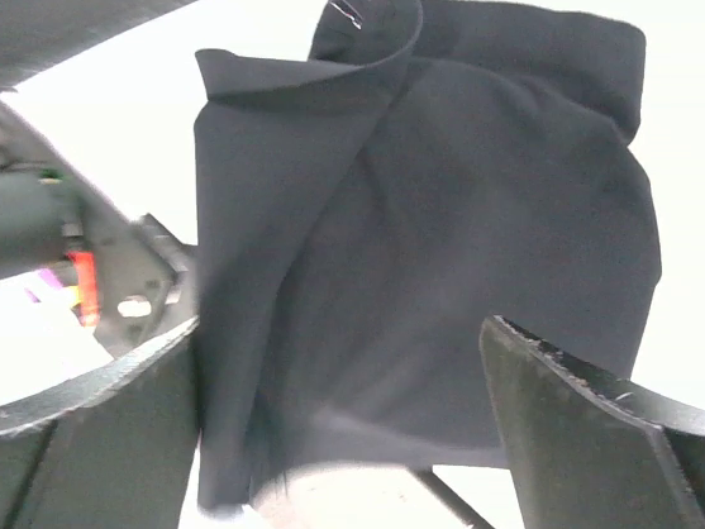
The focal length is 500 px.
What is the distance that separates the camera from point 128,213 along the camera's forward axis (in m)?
0.295

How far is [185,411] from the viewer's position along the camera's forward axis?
0.122 meters

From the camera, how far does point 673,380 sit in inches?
7.25

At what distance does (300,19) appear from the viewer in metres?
0.215

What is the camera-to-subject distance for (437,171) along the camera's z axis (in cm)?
18.9

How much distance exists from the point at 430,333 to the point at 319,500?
6.11 inches

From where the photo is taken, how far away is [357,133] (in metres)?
0.178

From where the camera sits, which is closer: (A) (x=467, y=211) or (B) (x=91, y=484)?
(B) (x=91, y=484)

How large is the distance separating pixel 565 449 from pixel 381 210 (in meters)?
0.119

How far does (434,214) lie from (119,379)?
0.430 feet

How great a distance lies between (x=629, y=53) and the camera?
6.40 inches

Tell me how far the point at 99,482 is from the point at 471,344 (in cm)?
14.5

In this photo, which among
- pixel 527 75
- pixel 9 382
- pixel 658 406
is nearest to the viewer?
pixel 658 406

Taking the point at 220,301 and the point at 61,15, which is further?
the point at 220,301

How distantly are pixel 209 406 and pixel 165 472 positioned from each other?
0.030 meters

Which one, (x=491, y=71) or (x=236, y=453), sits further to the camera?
(x=491, y=71)

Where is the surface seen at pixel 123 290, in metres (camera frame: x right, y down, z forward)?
(-0.145, 0.016, 0.312)

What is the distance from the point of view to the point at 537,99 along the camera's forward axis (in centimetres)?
17.5

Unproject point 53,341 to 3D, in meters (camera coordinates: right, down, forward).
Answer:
(-0.232, 0.059, 0.380)

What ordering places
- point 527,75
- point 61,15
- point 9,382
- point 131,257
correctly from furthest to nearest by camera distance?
1. point 9,382
2. point 131,257
3. point 527,75
4. point 61,15

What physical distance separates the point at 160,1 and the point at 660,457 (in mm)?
135

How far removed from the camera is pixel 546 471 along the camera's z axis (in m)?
0.102

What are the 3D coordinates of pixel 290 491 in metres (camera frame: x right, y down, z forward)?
(-0.038, 0.139, 0.299)
